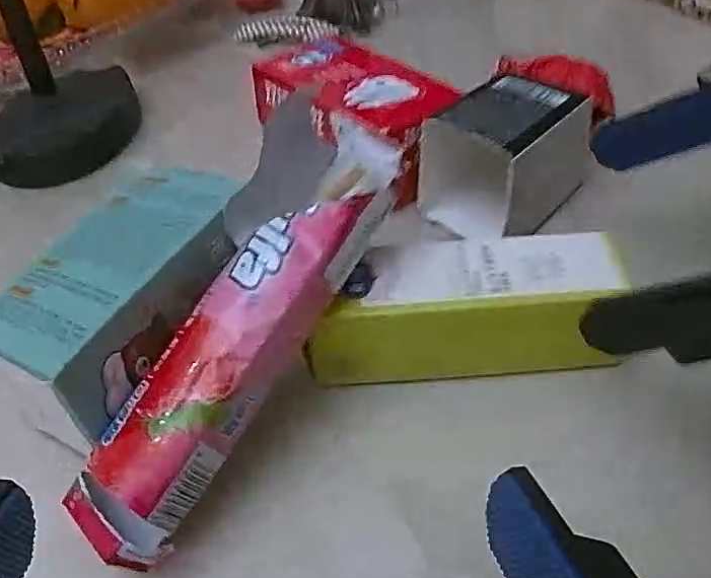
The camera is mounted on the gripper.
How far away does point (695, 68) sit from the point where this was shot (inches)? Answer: approximately 13.0 inches
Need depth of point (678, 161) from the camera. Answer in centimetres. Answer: approximately 25.7 centimetres
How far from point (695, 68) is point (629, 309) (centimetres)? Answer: approximately 28.3 centimetres
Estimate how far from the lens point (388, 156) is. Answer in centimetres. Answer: approximately 15.8 centimetres
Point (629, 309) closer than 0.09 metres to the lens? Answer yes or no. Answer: no
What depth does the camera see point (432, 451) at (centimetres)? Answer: approximately 16.5 centimetres
